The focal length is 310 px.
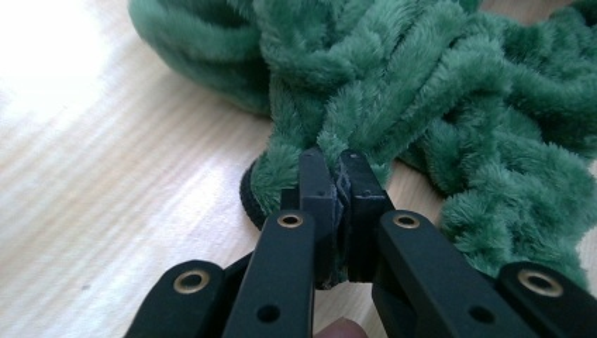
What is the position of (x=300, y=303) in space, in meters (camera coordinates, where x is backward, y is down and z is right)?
(-0.051, 0.023, 0.001)

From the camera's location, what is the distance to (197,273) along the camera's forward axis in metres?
0.060

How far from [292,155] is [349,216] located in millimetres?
32

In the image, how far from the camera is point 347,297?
0.105 metres

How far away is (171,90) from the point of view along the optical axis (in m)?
0.134

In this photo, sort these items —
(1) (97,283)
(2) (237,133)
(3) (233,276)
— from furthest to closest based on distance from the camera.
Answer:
(2) (237,133)
(1) (97,283)
(3) (233,276)

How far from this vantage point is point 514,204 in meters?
0.096

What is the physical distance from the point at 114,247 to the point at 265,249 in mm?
68

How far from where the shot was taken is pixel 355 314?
104 mm

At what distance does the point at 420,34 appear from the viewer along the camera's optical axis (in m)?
0.106

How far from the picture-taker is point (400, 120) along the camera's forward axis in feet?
0.347

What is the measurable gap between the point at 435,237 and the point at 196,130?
0.099 meters

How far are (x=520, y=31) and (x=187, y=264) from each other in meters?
0.155

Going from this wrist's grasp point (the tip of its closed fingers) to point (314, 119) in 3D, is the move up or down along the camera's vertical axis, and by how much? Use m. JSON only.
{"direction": "up", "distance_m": 0.023}

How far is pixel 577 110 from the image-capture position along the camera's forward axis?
0.107m

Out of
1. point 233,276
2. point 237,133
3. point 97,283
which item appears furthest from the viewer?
point 237,133

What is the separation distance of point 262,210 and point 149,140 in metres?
0.059

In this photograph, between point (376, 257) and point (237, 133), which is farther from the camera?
point (237, 133)

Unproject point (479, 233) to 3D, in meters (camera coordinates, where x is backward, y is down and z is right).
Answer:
(-0.096, 0.020, 0.058)

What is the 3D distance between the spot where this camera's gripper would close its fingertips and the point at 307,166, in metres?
0.026

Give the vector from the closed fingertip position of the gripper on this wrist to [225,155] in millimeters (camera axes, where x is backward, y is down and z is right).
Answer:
(-10, -12, -39)

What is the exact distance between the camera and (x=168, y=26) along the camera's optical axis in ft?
0.369

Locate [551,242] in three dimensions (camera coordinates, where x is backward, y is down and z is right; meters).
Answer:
(-0.094, 0.023, 0.079)

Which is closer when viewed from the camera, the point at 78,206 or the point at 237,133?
the point at 78,206

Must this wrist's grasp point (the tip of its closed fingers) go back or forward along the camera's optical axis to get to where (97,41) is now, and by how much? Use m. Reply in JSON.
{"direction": "forward", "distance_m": 0.028}

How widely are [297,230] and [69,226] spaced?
84mm

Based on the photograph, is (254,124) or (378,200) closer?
(378,200)
